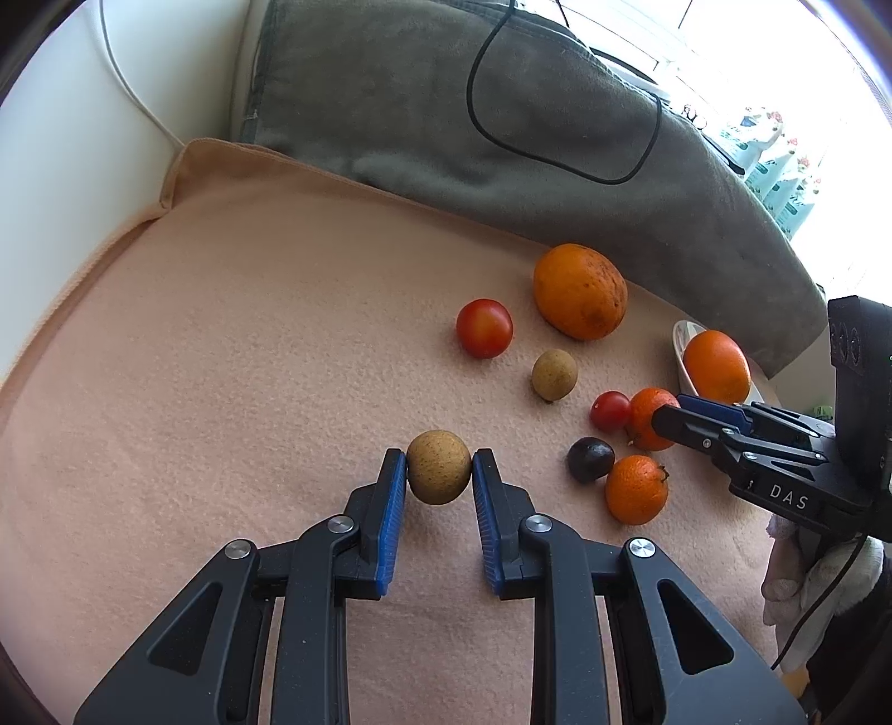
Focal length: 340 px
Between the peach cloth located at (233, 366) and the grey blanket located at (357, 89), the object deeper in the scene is the grey blanket.
